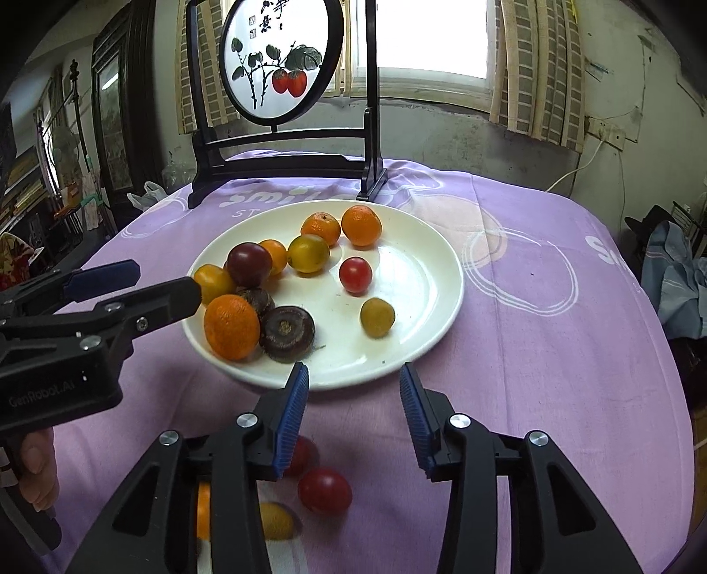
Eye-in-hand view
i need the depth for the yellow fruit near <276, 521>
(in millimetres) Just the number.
103

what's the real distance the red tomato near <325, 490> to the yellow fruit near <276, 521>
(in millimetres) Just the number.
33

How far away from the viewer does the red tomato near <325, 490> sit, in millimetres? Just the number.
115

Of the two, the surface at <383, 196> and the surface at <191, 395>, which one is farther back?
surface at <383, 196>

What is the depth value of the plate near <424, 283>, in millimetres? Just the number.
245

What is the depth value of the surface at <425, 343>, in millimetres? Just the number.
165

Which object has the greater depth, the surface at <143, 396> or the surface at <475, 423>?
surface at <143, 396>

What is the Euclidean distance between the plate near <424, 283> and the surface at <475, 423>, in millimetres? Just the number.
181

